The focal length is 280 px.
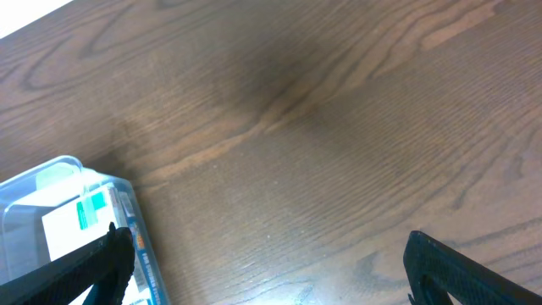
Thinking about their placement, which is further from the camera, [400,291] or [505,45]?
[505,45]

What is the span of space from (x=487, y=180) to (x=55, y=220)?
496mm

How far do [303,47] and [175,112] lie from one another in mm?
192

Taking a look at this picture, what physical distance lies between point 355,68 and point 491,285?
12.74 inches

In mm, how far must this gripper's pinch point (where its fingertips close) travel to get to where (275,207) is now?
234

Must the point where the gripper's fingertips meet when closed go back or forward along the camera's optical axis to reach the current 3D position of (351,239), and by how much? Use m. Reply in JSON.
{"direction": "forward", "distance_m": 0.213}

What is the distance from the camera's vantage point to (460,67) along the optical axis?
1.083 feet

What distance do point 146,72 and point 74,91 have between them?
114mm

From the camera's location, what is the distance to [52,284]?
61 millimetres

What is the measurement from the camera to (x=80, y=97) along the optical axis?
39.6 centimetres

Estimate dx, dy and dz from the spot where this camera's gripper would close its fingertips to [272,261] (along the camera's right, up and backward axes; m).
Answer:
(0.005, -0.091, -0.220)

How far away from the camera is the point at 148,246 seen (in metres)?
0.332

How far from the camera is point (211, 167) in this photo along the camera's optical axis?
0.348 meters

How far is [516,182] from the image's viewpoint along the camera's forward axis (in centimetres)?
29.6

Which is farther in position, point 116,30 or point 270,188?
point 116,30

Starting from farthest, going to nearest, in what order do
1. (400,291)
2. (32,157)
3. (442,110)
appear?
(32,157), (442,110), (400,291)

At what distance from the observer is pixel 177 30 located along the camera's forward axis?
39.8 centimetres

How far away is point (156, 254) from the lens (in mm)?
334

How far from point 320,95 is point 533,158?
0.798 ft

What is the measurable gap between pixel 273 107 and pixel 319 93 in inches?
2.37

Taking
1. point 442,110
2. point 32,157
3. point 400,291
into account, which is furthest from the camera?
point 32,157

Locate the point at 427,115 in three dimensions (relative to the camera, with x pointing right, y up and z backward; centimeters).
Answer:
(18.8, 4.2, -32.4)

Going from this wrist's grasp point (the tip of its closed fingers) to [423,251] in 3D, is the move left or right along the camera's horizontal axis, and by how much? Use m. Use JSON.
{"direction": "right", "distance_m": 0.048}

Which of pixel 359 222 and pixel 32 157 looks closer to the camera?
pixel 359 222

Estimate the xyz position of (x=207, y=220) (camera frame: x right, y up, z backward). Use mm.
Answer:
(-75, -85, -335)

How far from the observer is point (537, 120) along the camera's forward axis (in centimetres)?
30.6

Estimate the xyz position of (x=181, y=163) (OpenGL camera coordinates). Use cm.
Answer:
(-11.2, -1.5, -35.5)
